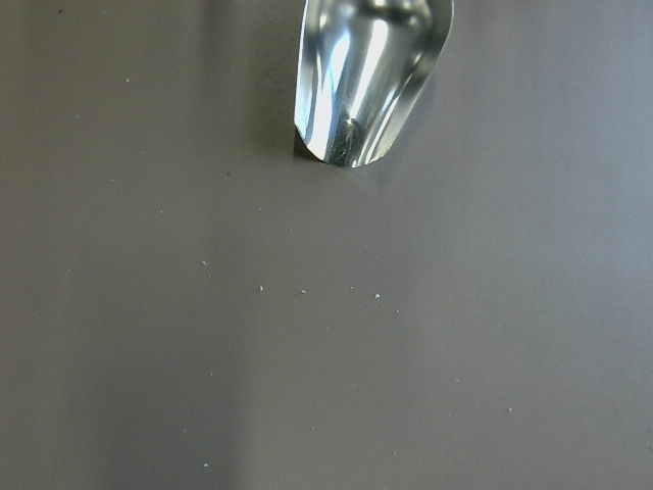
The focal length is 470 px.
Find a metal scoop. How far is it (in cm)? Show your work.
Position in the image: (368, 51)
Edge pixels: (298, 75), (423, 85)
Span in the image = sqrt((423 - 298)^2 + (85 - 75)^2) = 125 px
True span ≈ 8.6 cm
Distance from the camera = focal length * true span / span in the image = 470 * 8.6 / 125 = 32.3 cm
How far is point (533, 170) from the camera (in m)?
0.351
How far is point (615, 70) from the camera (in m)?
0.364
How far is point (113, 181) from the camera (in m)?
0.327
